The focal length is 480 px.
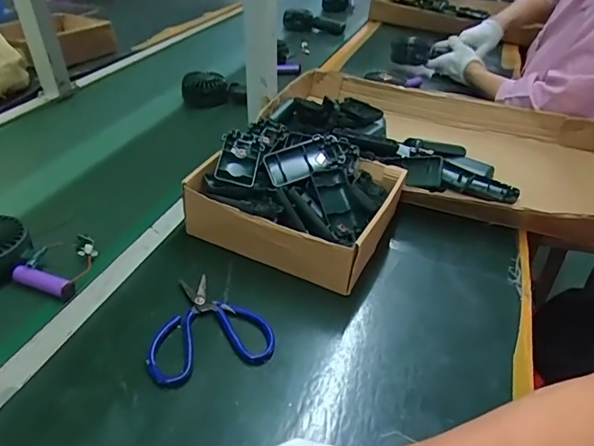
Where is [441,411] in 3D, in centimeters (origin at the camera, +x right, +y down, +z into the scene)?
(12.3, 15.9, 40.4)

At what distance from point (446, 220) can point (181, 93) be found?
55.4cm

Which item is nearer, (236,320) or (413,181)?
(236,320)

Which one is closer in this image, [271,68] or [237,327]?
[237,327]

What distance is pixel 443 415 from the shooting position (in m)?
0.401

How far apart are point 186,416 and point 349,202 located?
277 millimetres

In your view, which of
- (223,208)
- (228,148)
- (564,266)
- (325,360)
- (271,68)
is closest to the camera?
(325,360)

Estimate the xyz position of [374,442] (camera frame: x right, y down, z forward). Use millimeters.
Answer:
(62, 175, 381)

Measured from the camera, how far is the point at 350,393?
41.1 cm

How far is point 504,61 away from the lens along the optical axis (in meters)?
1.207

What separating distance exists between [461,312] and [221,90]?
0.612m

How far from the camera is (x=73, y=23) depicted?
43.38 inches

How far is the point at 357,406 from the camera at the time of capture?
40.1 cm

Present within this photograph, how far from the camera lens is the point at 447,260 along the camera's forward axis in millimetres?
556

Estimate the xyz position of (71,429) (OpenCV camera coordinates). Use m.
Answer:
(-0.175, 0.160, 0.370)

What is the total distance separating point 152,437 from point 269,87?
52.7cm

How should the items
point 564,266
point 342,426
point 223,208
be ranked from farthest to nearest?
point 564,266
point 223,208
point 342,426

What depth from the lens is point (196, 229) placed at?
21.36 inches

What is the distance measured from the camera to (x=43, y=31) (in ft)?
2.779

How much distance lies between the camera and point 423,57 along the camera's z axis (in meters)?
1.065

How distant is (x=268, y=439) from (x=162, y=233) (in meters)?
0.277

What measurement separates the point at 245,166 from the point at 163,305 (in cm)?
19.3

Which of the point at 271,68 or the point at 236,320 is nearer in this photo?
the point at 236,320
